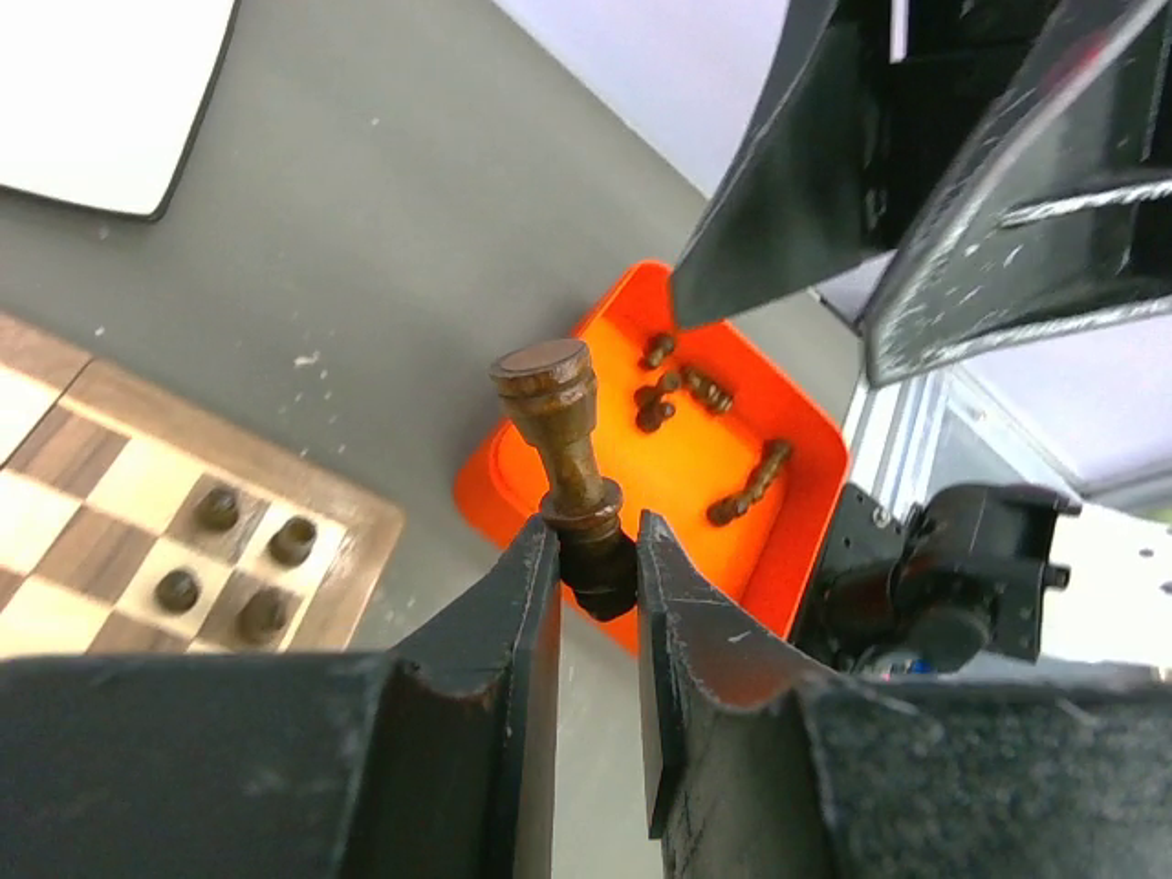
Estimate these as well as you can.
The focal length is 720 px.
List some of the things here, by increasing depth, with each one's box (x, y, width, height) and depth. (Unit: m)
1. wooden chessboard: [0, 315, 403, 342]; 0.277 m
2. orange plastic bin: [454, 262, 394, 375]; 0.451 m

